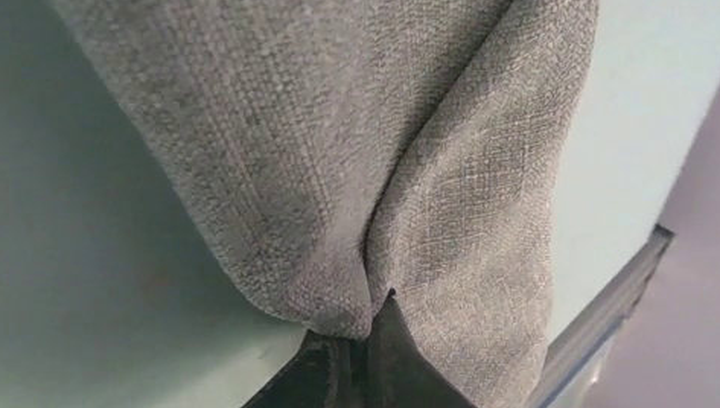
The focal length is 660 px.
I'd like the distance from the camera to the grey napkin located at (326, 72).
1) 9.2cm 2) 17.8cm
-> 1
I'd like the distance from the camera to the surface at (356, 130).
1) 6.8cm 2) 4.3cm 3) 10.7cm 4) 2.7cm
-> 3
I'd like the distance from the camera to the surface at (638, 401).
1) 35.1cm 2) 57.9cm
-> 2
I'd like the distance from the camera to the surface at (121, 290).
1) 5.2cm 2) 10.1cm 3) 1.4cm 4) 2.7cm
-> 2
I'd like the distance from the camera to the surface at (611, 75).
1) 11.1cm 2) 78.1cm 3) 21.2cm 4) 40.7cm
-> 3
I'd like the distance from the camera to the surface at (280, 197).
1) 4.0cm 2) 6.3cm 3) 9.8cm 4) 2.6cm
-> 3
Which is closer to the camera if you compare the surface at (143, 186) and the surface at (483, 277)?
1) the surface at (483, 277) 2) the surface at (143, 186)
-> 2
